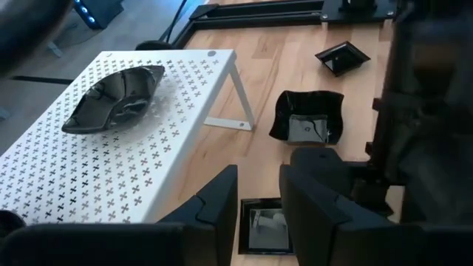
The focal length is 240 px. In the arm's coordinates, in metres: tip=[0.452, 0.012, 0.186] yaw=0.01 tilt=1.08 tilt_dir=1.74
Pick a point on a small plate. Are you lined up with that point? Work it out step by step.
Small plate: at (263, 226)
Where the gripper would land if lowered vertically: (279, 219)
Gap right in the image: about -0.036 m
Gap up in the image: about 0.043 m (measured parallel to the ground, though from here the point appears below the landing spot)
Image right, in the arm's axes = (cos(yaw), sin(yaw)) = (cos(0.01), sin(0.01)) = (1.000, 0.010)
Image up, in the arm's axes = (-sin(yaw), cos(yaw)) = (-0.010, 1.000)
Move = gap right * image right + gap up * image up = -0.036 * (1.000, 0.010) + 0.043 * (-0.010, 1.000) = (-0.036, 0.043) m
Target = tip + move = (0.452, 0.012) + (-0.036, 0.043) = (0.416, 0.055) m
Length of the move = sqrt((-0.036)^2 + 0.043^2) = 0.056 m
Lined up (within 0.02 m)? 0.056 >= 0.02, so no
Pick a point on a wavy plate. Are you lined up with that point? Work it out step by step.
Wavy plate: at (307, 127)
Where the gripper would land if lowered vertically: (279, 219)
Gap right in the image: about 0.038 m
Gap up in the image: about 0.175 m
Image right, in the arm's axes = (cos(yaw), sin(yaw)) = (cos(0.01), sin(0.01)) = (1.000, 0.010)
Image up, in the arm's axes = (-sin(yaw), cos(yaw)) = (-0.010, 1.000)
Move = gap right * image right + gap up * image up = 0.038 * (1.000, 0.010) + 0.175 * (-0.010, 1.000) = (0.036, 0.175) m
Target = tip + move = (0.452, 0.012) + (0.036, 0.175) = (0.488, 0.187) m
Length of the move = sqrt(0.036^2 + 0.175^2) = 0.179 m
Lined up (within 0.02 m)? 0.179 >= 0.02, so no
